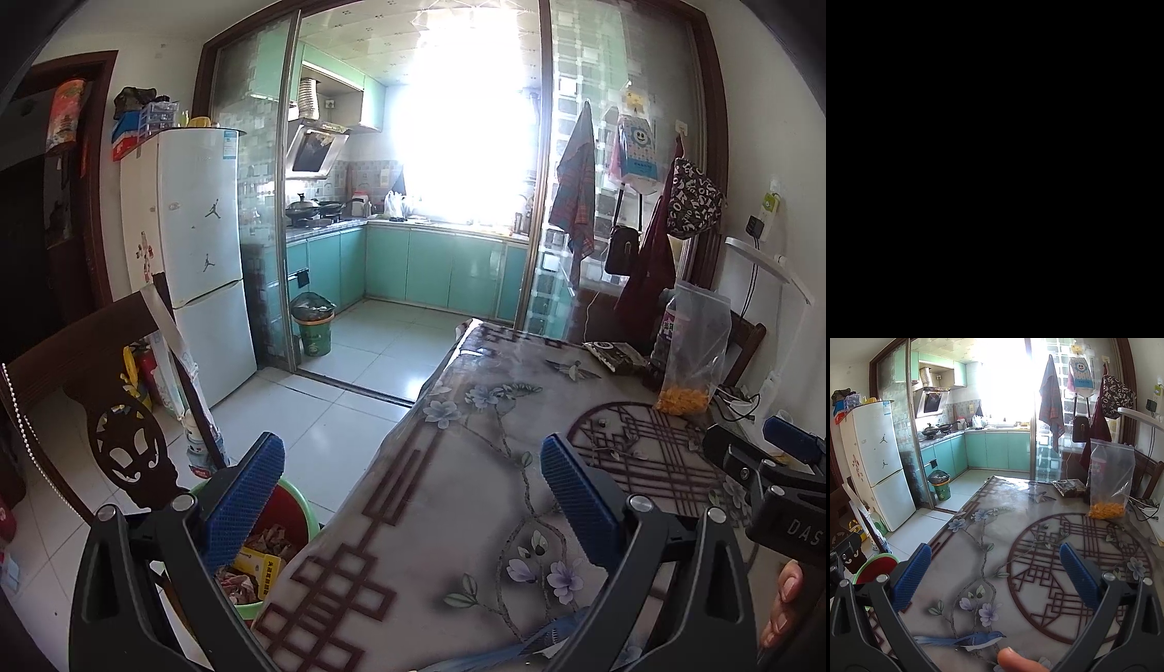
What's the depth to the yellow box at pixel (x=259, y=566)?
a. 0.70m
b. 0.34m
b
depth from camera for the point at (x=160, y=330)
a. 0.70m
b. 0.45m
b
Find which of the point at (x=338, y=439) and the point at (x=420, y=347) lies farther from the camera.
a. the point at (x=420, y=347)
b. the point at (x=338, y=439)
a
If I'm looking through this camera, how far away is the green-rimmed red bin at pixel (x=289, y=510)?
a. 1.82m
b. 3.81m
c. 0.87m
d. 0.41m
d
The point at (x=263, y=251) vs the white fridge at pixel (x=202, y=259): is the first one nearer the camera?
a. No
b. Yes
a
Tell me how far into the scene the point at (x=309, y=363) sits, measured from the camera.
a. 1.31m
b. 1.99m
b
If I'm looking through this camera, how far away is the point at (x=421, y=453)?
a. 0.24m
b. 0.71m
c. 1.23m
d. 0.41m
d
